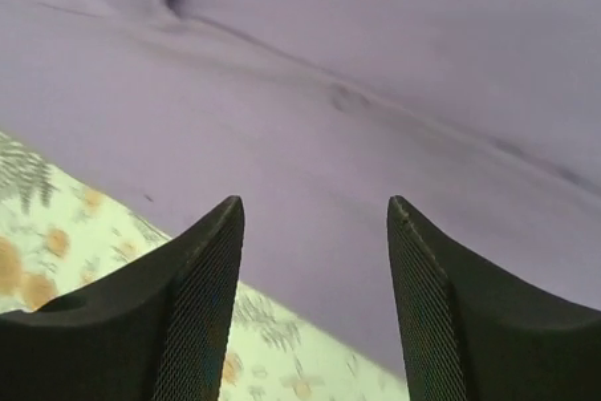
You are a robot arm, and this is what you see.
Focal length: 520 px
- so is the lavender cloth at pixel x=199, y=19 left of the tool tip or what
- Yes.
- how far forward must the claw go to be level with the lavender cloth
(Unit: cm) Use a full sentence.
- In the pointing direction, the distance still to close between the jaws and the lavender cloth is 16.0 cm.
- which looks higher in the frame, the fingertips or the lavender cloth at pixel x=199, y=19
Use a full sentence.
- The lavender cloth at pixel x=199, y=19 is higher in the frame.
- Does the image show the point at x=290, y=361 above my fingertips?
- No.
